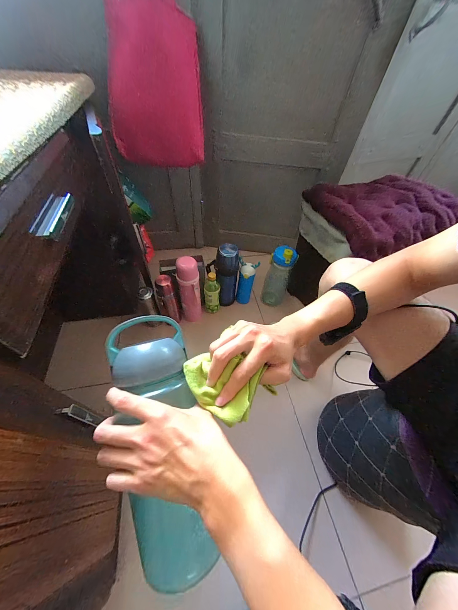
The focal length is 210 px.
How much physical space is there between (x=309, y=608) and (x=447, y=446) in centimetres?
39.5

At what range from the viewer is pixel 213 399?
259 mm

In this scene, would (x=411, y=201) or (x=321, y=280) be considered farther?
(x=411, y=201)

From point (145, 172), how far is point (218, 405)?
96.0 cm

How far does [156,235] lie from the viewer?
120.8 centimetres

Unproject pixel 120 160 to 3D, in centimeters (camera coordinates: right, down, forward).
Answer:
(-40.5, -54.0, 80.1)

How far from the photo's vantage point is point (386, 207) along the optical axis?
644 mm

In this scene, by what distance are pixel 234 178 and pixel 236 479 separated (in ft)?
3.617

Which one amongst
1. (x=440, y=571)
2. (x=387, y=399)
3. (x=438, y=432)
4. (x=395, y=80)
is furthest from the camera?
(x=395, y=80)

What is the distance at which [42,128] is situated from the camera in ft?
1.134

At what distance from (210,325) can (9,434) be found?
0.776m

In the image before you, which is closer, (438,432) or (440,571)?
(440,571)

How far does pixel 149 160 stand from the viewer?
0.833 metres

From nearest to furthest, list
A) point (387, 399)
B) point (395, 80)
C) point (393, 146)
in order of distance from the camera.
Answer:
point (387, 399), point (395, 80), point (393, 146)

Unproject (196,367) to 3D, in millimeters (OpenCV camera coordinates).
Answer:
(-41, 79, 271)

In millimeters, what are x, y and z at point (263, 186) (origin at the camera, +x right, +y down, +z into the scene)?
(178, -604, 1095)

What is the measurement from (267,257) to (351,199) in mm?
686

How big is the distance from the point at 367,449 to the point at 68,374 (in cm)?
91.7

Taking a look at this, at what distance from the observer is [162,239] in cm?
124.0

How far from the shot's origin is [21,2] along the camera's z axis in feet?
1.910

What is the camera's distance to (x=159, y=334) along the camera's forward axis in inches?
37.15

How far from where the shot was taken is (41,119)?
0.351 metres

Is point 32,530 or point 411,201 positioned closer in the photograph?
point 32,530
